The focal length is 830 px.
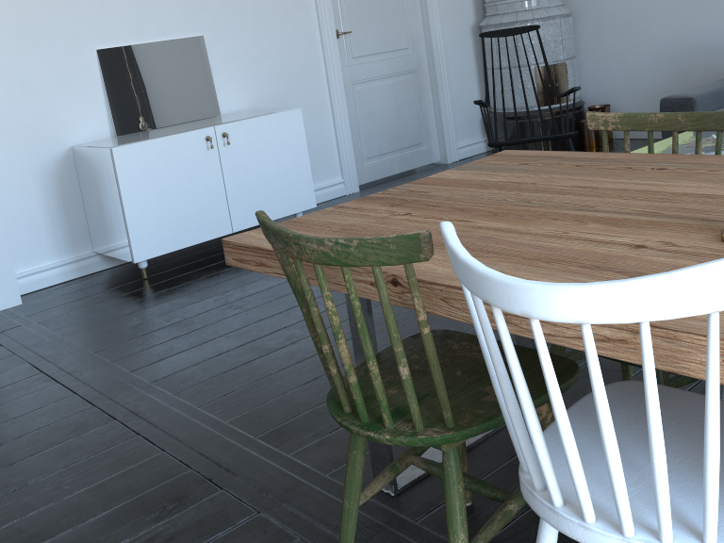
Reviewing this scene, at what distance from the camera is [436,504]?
2.08 metres

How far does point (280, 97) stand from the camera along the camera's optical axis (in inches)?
214

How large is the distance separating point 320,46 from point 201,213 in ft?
5.62

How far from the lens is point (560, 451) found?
137 centimetres

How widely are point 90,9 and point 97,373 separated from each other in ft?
7.64

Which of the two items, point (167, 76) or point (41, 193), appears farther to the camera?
point (167, 76)

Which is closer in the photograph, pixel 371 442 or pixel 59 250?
pixel 371 442

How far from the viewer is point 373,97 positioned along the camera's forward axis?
601cm

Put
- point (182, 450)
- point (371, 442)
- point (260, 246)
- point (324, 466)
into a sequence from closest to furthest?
point (260, 246) → point (371, 442) → point (324, 466) → point (182, 450)

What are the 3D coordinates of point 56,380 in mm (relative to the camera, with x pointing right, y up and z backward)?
(-1169, -411, -3244)

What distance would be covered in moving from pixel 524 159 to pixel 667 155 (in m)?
0.40

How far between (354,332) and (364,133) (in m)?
4.09

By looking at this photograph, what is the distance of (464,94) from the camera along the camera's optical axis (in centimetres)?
654

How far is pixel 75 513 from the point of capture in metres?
2.29

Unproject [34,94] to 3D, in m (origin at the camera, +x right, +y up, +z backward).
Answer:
(-1.78, 0.95, -4.42)

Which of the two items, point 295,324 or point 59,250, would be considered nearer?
point 295,324

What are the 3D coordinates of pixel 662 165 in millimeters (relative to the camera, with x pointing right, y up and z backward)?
(727, 256, -1995)

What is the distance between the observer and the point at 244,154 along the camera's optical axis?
4664mm

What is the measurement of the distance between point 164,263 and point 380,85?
2.24 meters

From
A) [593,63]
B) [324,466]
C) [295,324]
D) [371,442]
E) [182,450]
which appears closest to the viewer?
[371,442]

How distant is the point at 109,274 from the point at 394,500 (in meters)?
3.01

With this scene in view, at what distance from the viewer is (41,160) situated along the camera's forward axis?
4497mm

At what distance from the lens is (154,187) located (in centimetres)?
434
